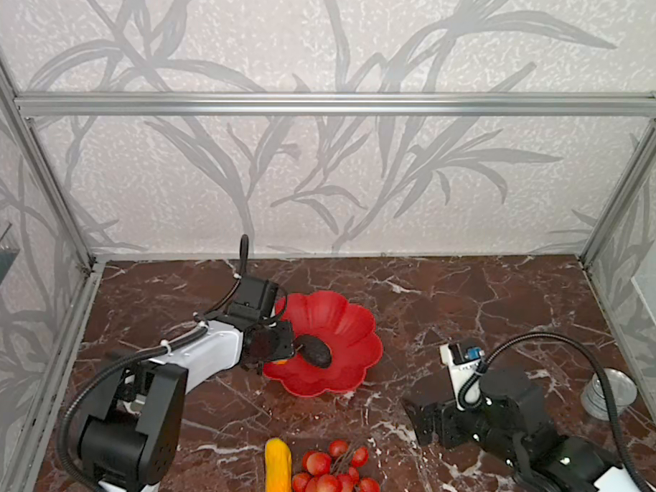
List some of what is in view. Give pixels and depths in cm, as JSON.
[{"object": "red lychee bunch", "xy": [331, 485], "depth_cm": 81.1}]
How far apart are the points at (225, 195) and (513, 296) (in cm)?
67.8
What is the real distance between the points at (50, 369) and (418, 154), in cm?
88.0
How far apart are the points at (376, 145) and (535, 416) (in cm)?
65.4
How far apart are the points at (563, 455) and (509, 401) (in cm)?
8.1
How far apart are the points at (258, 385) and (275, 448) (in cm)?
15.5
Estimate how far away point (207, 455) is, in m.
0.934
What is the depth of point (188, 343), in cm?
63.7
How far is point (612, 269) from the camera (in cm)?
121.3
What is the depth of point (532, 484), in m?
0.589
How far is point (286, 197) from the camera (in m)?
1.154
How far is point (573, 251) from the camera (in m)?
1.271
